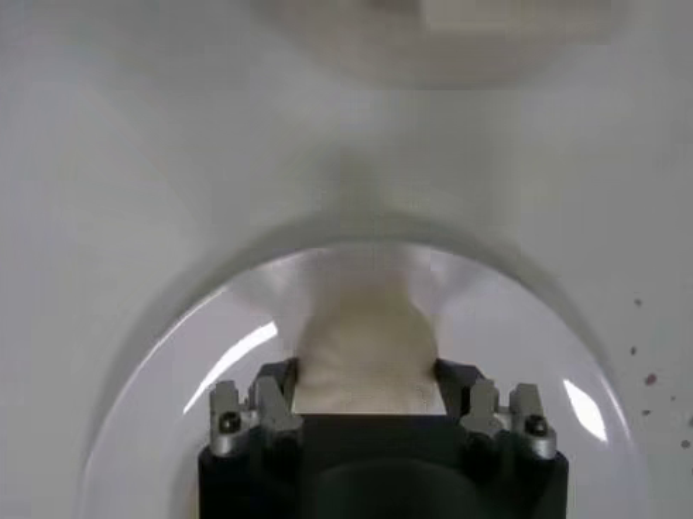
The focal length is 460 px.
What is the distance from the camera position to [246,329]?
25.3 cm

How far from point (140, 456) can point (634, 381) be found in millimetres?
298

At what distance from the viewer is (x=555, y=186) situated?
297 mm

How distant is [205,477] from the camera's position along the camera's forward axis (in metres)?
0.13

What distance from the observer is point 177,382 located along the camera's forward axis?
246mm

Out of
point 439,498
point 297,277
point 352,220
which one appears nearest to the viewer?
point 439,498

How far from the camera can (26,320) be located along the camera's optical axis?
26.4 cm

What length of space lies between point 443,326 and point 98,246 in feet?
0.68

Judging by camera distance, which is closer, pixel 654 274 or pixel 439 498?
pixel 439 498

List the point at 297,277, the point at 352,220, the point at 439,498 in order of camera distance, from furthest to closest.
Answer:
1. the point at 352,220
2. the point at 297,277
3. the point at 439,498

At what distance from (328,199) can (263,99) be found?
0.242 ft

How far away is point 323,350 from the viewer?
0.23m

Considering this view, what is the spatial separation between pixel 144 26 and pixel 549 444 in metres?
0.31

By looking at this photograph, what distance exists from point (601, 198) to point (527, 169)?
0.175 ft

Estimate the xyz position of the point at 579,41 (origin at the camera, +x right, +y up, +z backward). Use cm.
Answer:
(15.5, 14.5, -30.6)

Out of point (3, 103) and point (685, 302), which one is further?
point (685, 302)

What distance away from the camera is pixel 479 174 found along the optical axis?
11.53 inches

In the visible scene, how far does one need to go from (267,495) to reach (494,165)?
9.44 inches

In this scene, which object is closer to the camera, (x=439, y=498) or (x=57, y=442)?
(x=439, y=498)

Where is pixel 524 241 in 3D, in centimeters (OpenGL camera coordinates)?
(11.3, 1.1, -29.2)

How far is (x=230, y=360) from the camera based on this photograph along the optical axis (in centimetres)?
25.3

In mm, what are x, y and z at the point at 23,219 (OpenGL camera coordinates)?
(-189, 23, -268)

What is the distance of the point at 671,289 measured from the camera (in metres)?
0.30
